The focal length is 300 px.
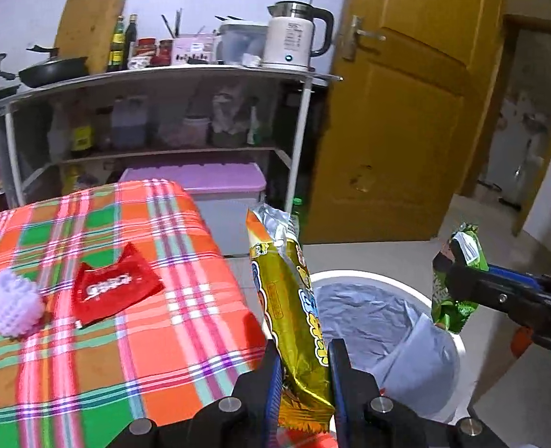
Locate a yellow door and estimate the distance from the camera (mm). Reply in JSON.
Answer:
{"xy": [406, 92], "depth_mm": 1036}

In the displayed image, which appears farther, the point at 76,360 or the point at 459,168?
the point at 459,168

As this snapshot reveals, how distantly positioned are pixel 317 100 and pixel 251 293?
815mm

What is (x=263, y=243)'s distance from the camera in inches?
5.58

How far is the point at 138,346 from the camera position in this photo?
0.205 m

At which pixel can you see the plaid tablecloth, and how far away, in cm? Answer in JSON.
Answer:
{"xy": [71, 391], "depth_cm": 15.8}

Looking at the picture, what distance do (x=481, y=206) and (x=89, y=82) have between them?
2.931 metres

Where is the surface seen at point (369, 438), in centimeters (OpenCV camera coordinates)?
(2.4, 5.6, 6.0)

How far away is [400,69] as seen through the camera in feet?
3.217

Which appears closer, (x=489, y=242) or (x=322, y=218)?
(x=322, y=218)

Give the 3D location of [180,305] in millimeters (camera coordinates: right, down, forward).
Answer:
(-86, 70, 249)

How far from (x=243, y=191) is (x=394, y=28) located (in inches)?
33.39

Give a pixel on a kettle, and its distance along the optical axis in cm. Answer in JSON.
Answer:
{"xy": [293, 35], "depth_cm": 75.5}

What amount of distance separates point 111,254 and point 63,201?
0.674 ft

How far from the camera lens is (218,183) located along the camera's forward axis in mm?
1005

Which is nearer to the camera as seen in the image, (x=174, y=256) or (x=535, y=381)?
(x=174, y=256)

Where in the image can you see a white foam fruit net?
[14,305]

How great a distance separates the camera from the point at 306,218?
4.036 feet

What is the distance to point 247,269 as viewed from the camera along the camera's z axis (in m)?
1.122

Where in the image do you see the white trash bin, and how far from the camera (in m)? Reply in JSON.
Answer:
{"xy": [447, 397], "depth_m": 0.230}

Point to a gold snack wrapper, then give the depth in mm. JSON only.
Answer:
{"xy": [293, 310], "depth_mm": 114}

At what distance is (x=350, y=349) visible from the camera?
44.2cm

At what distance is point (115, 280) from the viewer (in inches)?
10.29
